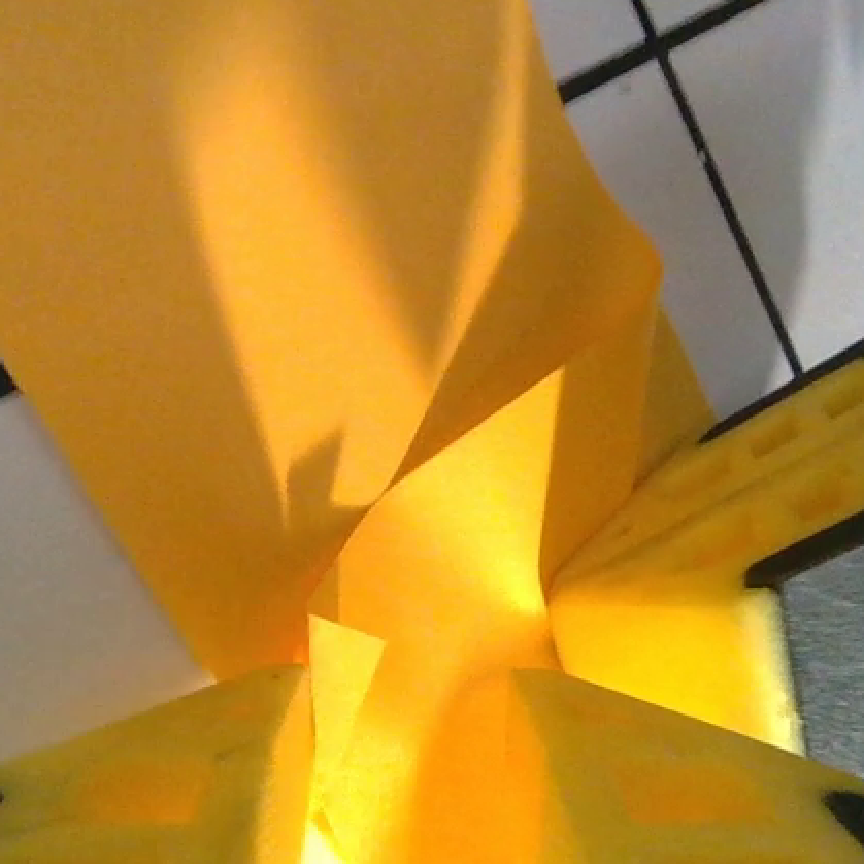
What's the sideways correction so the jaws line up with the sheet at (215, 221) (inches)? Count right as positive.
-0.9
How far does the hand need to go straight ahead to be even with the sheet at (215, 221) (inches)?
1.3
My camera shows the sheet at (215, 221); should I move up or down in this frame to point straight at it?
up
